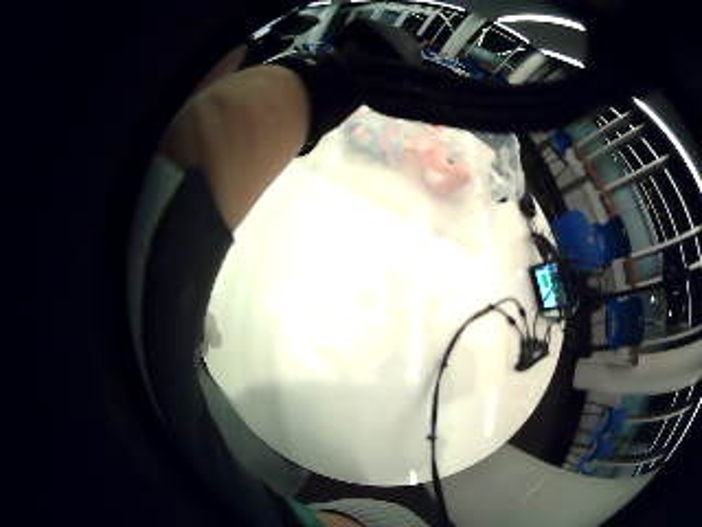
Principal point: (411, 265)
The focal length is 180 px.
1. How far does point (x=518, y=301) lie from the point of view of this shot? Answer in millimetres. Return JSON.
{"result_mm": 350}
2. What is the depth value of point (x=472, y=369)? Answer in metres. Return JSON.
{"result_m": 0.272}
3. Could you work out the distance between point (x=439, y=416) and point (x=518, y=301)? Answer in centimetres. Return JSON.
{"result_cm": 28.4}
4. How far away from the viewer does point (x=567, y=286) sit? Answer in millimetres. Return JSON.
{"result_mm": 353}
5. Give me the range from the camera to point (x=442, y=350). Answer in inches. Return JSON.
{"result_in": 10.3}
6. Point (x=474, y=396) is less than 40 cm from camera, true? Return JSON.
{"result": true}
